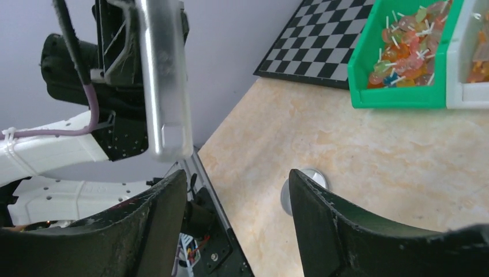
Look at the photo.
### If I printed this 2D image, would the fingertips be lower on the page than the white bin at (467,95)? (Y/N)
Y.

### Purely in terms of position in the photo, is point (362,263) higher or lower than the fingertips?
In the photo, point (362,263) appears lower than the fingertips.

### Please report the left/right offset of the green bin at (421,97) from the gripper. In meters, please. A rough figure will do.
Roughly 0.23 meters to the right.

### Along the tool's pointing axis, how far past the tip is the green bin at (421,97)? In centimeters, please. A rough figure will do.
Still 16 centimeters.

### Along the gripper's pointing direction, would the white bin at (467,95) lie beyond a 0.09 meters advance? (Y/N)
Y

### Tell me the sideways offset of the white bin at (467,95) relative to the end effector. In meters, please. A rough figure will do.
Roughly 0.26 meters to the right for the white bin at (467,95).

